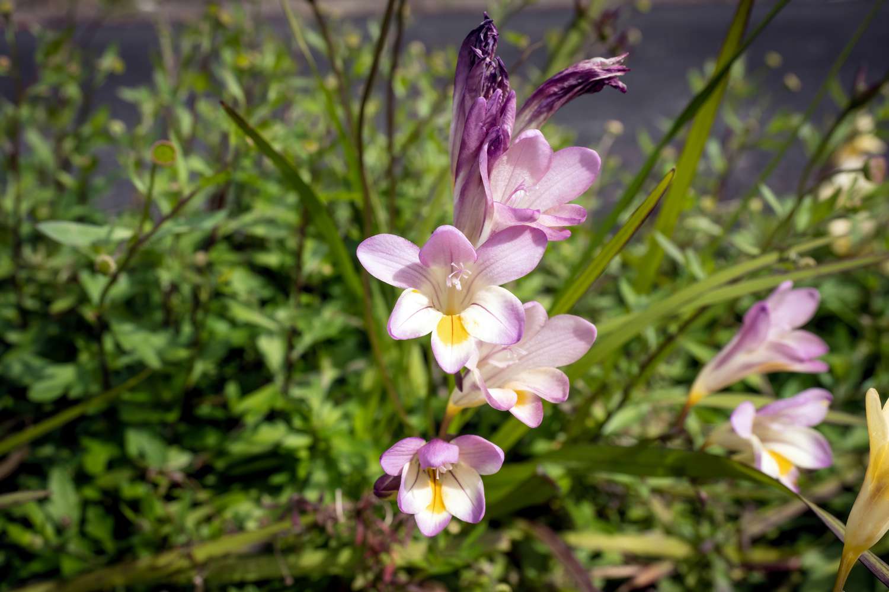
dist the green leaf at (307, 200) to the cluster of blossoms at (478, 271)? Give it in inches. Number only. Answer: 2.6
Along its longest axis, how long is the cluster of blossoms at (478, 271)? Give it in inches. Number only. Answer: 3.8
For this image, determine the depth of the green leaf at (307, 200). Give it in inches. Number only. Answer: 8.3
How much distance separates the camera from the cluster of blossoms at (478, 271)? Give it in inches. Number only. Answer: 6.4
